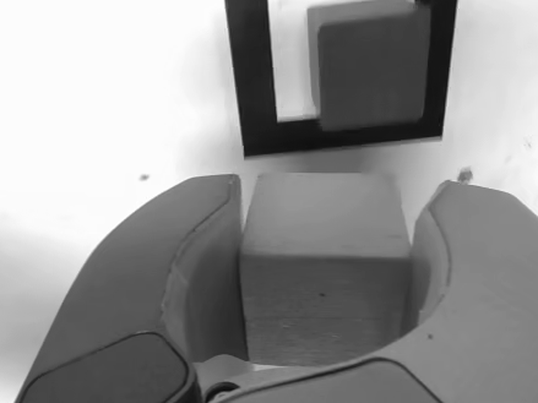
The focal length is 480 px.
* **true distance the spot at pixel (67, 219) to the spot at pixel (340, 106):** 159 millimeters.
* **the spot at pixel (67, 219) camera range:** 255 millimeters.
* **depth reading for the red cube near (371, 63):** 182 millimeters.
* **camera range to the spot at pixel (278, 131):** 235 millimeters.
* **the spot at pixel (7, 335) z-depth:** 297 millimeters.
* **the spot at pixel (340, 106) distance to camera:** 191 millimeters.
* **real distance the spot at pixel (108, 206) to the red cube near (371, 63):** 152 millimeters.
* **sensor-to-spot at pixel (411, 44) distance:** 178 millimeters.
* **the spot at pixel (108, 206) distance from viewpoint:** 252 millimeters.
